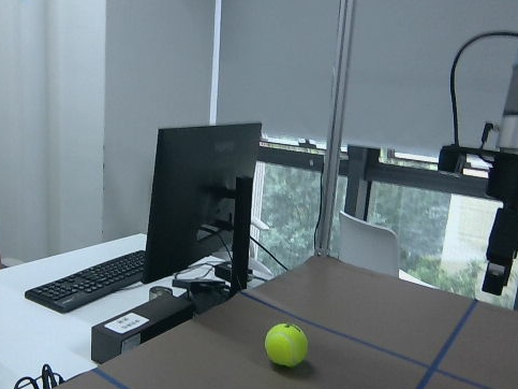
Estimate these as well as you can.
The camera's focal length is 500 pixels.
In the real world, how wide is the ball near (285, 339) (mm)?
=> ~66 mm
